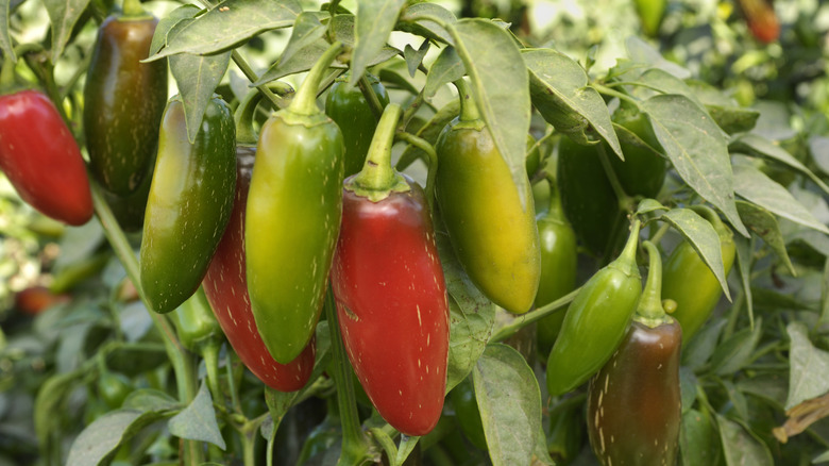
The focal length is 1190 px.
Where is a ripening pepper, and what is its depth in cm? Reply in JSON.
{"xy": [392, 292], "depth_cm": 35.6}
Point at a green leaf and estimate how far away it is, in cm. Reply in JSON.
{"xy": [498, 88], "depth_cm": 31.5}
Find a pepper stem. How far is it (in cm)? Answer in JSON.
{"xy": [381, 161], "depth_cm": 35.1}
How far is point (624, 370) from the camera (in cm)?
43.8
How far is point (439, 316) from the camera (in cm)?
36.7
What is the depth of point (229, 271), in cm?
38.3
